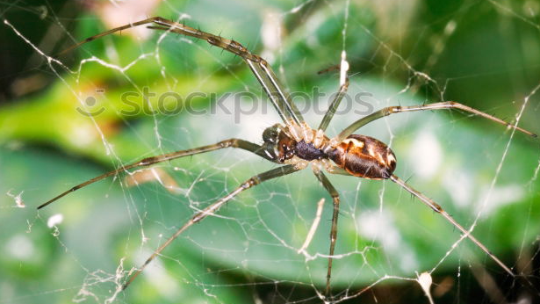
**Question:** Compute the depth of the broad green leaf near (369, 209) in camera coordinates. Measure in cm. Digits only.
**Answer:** 4.9

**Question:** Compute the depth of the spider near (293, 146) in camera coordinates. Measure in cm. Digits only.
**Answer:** 5.6

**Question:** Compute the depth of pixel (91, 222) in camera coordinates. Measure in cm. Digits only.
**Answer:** 4.8

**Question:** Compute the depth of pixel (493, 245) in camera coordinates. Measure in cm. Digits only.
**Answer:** 4.8

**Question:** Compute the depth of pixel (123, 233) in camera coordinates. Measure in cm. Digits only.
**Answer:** 4.8

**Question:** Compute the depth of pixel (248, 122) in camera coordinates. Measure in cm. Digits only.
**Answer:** 5.3

